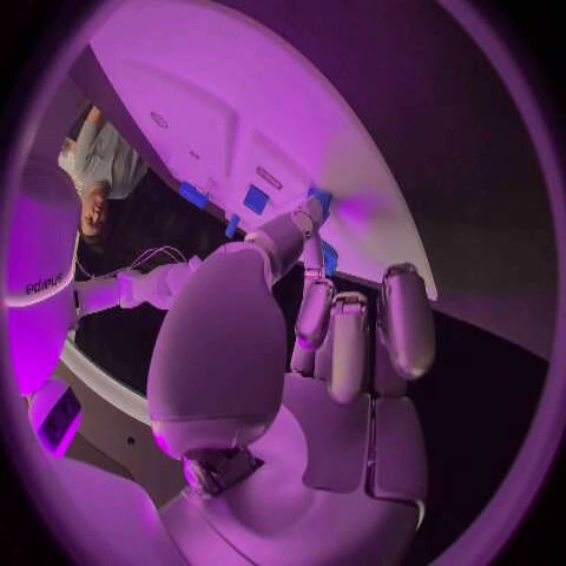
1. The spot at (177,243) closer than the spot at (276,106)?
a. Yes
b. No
b
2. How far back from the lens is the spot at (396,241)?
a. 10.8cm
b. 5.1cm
a
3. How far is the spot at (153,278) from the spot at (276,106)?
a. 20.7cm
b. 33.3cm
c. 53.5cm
c
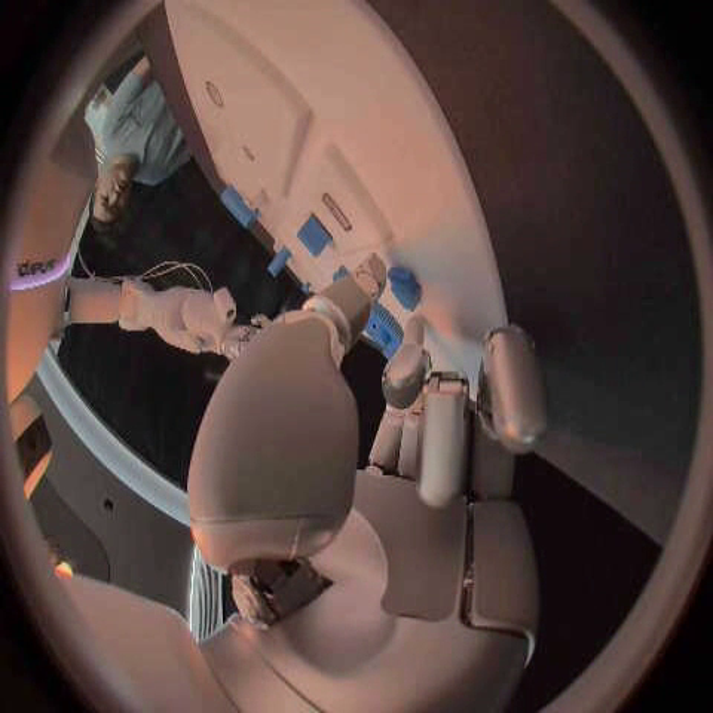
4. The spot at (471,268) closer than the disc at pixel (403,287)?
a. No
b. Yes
b
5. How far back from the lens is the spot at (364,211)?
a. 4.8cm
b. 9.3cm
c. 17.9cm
b
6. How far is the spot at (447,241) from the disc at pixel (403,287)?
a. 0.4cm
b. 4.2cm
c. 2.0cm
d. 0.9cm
b
